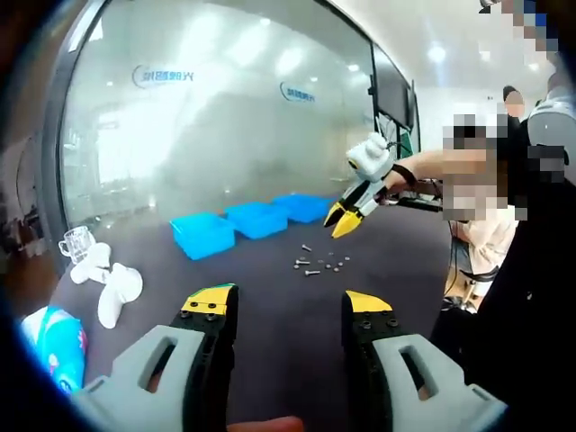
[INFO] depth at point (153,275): 26.7 centimeters
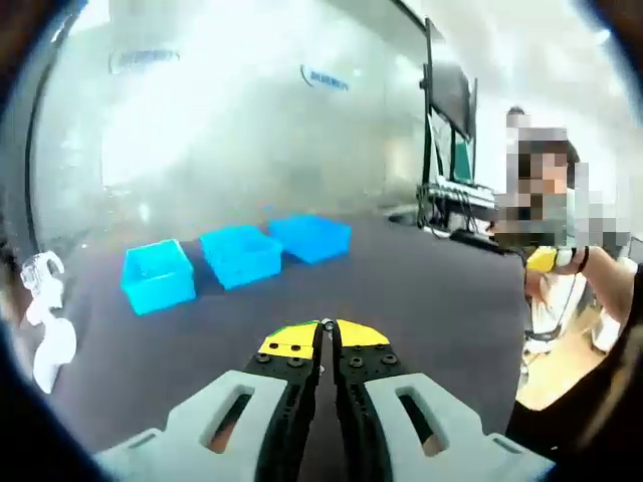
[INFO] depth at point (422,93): 118.7 centimeters
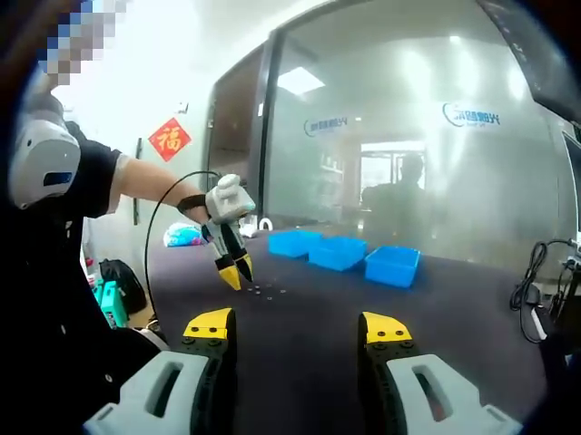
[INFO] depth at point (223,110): 155.1 centimeters
